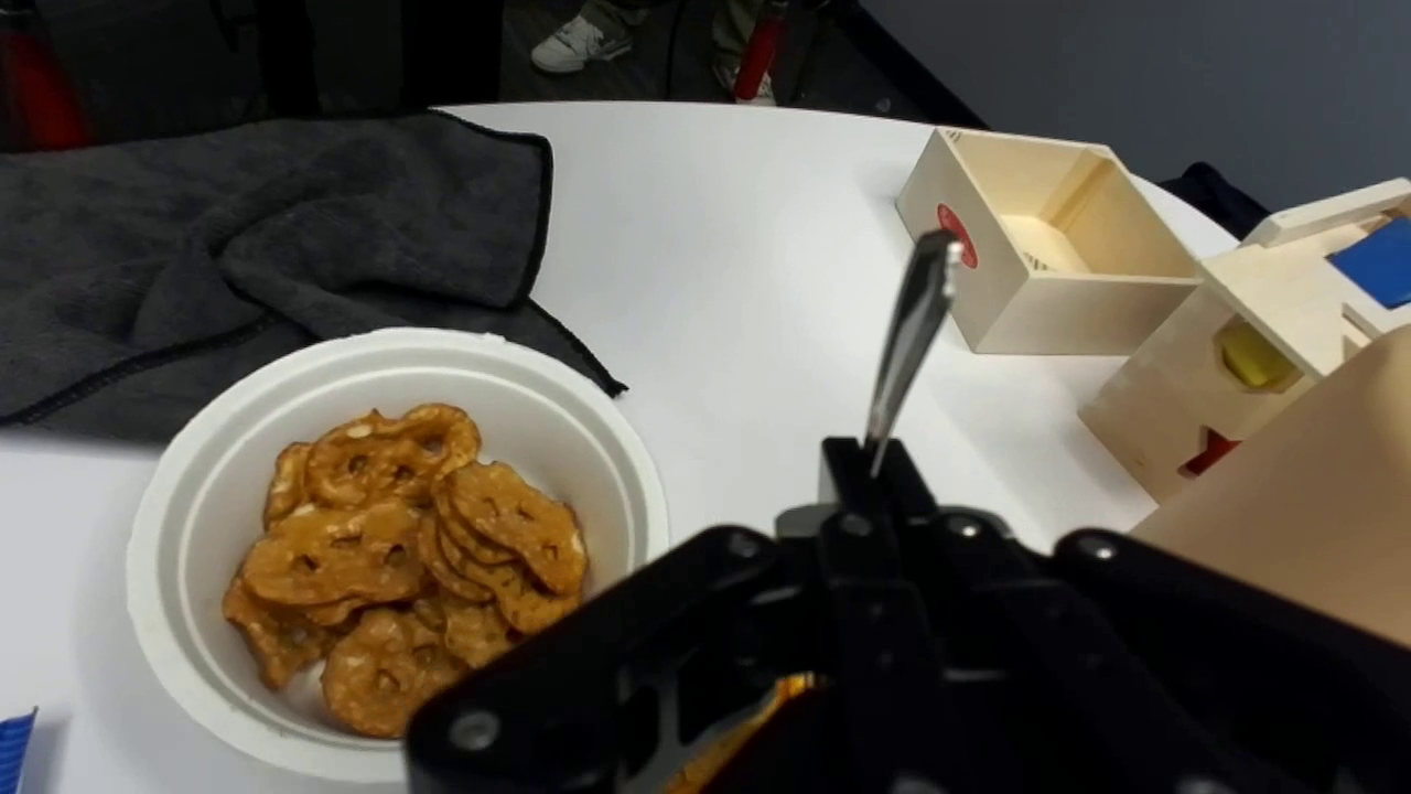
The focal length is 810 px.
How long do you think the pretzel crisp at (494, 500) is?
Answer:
~0.057 meters
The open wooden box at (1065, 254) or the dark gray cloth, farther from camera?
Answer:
the open wooden box
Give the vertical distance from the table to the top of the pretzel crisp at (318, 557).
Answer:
~0.041 meters
